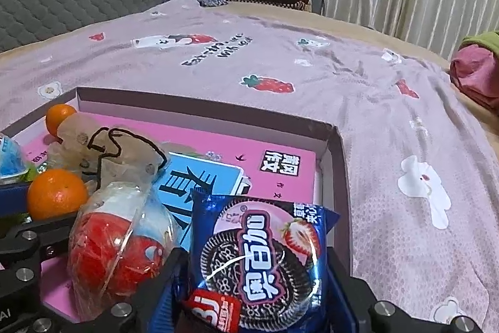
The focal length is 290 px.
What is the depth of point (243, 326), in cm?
8.2
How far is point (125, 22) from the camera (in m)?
0.656
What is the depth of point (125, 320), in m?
0.067
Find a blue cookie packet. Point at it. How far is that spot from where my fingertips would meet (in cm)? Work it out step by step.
Where the fingertips would meet: at (258, 258), depth ~ 12.9 cm
Blue cookie packet: at (259, 254), depth ~ 9.8 cm
Forward = object depth - fingertip depth = 9.8 - 12.9 = -3.1 cm
Right of the fingertips ~ 0.0 cm
Down from the fingertips ~ -1.0 cm
Distance = sqrt(forward**2 + right**2 + down**2) = sqrt((-3.1)**2 + 0.0**2 + (-1.0)**2) = 3.3 cm
